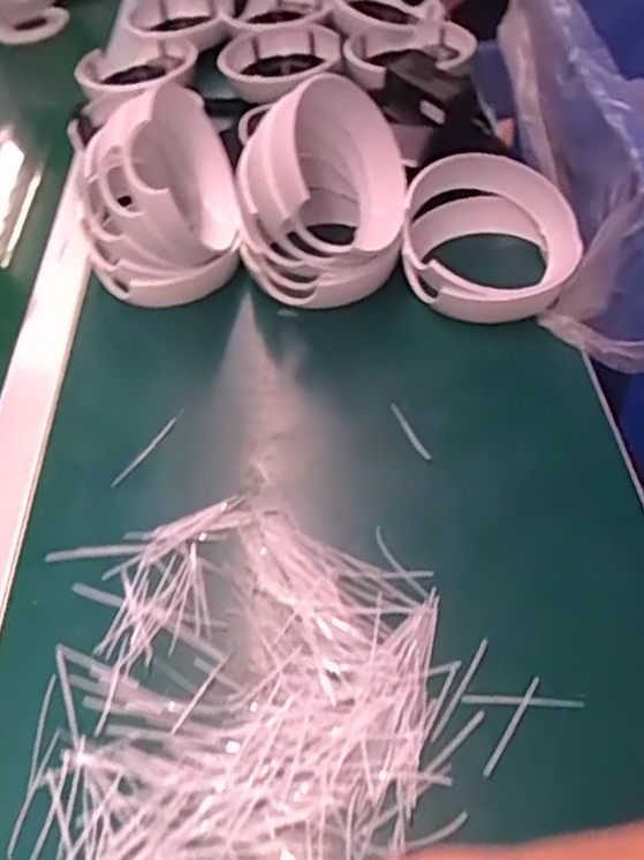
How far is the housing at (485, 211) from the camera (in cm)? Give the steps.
Edge pixels: (401, 243), (582, 242)
Real size ≈ 12.4 cm
Size in the image = sqrt((582 - 401)^2 + (243 - 242)^2) = 181 px
Focal length ≈ 770 px
Distance = focal length * real size / size in the image = 770 * 12.4 / 181 = 52.8 cm
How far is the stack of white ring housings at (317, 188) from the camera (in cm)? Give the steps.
Edge pixels: (320, 73), (320, 308)
Real size ≈ 16.3 cm
Size in the image = 308 - 73 = 235 px
Distance = focal length * real size / size in the image = 770 * 16.3 / 235 = 53.4 cm
